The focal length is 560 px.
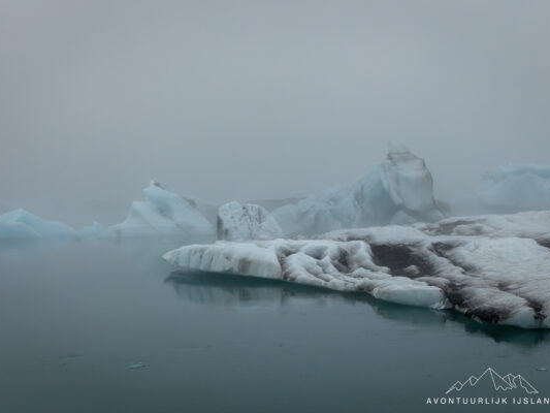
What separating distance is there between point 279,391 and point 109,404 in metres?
2.06

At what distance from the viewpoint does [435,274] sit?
40.7 feet

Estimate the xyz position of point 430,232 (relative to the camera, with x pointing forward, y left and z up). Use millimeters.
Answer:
(15968, -4429, -751)

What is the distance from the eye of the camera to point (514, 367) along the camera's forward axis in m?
7.72

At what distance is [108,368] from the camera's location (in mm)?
7976

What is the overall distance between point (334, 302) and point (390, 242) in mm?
3331

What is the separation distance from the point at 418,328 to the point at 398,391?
2.97m

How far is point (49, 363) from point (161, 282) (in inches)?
293

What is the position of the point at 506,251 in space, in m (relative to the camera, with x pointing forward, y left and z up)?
(12.58, -5.17, -1.01)

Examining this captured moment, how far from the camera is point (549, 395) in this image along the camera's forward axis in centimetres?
676

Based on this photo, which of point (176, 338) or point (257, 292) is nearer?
point (176, 338)

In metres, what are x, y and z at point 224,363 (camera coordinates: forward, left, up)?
(8.11, 0.73, -2.28)

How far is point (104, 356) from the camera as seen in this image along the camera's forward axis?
8.50 m

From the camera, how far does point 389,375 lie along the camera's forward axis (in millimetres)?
7520

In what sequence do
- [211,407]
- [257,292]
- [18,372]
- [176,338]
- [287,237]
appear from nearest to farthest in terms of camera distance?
[211,407] < [18,372] < [176,338] < [257,292] < [287,237]

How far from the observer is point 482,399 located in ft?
22.2

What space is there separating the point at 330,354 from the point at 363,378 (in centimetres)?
112

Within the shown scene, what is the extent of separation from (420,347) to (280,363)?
2.26 m

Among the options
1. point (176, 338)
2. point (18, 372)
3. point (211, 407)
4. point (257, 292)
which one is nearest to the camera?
point (211, 407)

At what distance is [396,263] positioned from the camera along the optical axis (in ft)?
44.9

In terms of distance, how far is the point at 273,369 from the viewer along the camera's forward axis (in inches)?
308

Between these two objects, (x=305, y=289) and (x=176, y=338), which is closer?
(x=176, y=338)

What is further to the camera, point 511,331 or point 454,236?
point 454,236
